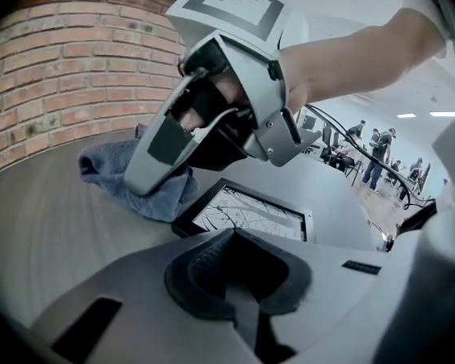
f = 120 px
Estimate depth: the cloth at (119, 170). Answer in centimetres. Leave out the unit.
10.3
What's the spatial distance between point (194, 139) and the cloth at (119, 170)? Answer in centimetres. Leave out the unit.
9.0
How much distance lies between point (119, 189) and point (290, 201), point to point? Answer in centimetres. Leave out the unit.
23.9
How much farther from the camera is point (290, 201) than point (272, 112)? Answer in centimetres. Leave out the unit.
11.1
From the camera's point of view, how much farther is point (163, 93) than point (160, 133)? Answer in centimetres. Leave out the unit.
35.7
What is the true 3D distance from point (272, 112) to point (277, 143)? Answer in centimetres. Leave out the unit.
3.2
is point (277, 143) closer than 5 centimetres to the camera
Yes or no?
no
